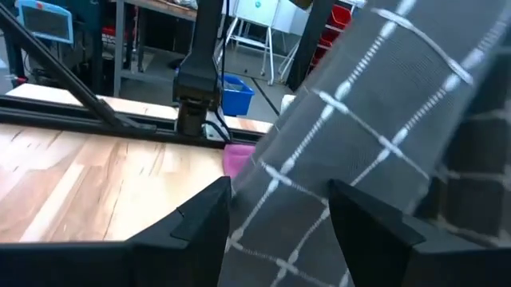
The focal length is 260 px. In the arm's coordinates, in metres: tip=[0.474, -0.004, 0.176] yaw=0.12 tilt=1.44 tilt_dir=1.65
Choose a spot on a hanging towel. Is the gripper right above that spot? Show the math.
Hanging towel: pixel (359, 136)
Spot straight below the gripper: (282, 188)
Error right in the picture ≈ 0.023 m
Error up in the picture ≈ 0.002 m
Picture right, in the arm's axes = (cos(yaw), sin(yaw)) = (cos(0.12), sin(0.12)) = (0.993, 0.120)
Picture up, in the arm's axes = (-sin(yaw), cos(yaw)) = (-0.120, 0.993)
Move = error right * picture right + error up * picture up = 0.023 * (0.993, 0.120) + 0.002 * (-0.120, 0.993) = (0.023, 0.005) m
Target = tip + move = (0.474, -0.004) + (0.023, 0.005) = (0.497, 0.001) m
Distance to move = sqrt(0.023^2 + 0.005^2) = 0.024 m
Lined up (within 0.02 m)? 0.024 >= 0.02, so no
